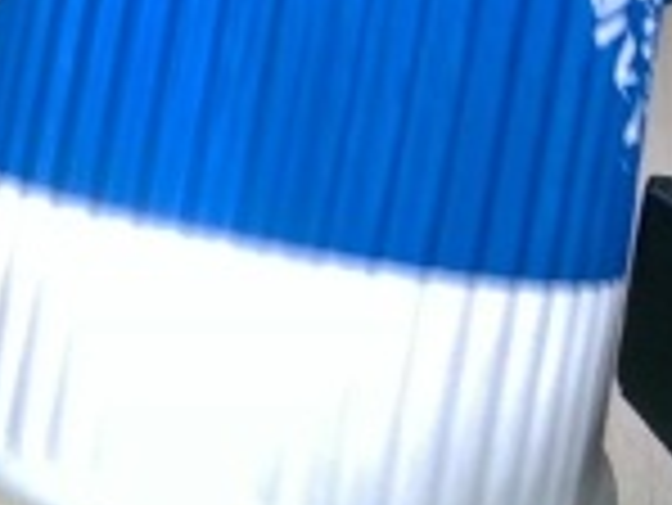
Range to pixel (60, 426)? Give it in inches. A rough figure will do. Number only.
3

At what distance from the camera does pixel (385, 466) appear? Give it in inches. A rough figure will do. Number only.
3

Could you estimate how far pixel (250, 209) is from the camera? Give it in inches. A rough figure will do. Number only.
3

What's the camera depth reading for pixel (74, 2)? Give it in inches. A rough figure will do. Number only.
3

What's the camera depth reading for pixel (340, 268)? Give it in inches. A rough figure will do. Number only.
3

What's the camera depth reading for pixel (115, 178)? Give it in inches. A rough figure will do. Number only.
3

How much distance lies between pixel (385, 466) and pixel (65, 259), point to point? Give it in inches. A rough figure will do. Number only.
1

